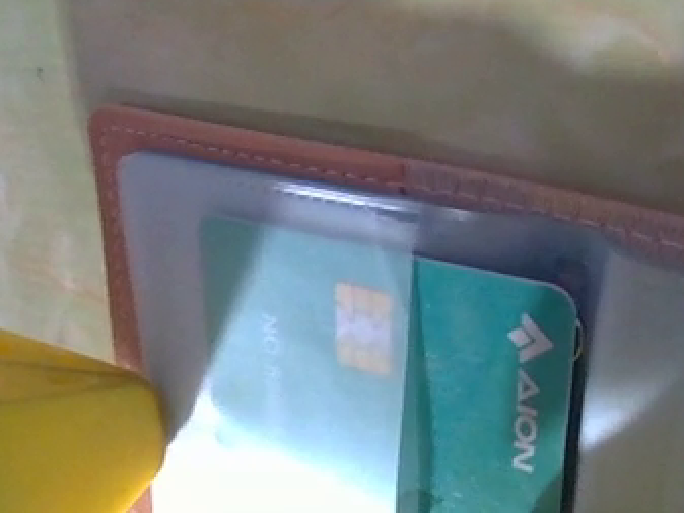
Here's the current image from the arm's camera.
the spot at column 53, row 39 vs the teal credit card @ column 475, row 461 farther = spot at column 53, row 39
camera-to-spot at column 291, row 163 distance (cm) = 10.6
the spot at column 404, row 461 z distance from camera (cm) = 10.2
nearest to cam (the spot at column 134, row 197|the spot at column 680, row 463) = spot at column 680, row 463
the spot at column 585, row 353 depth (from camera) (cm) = 8.3
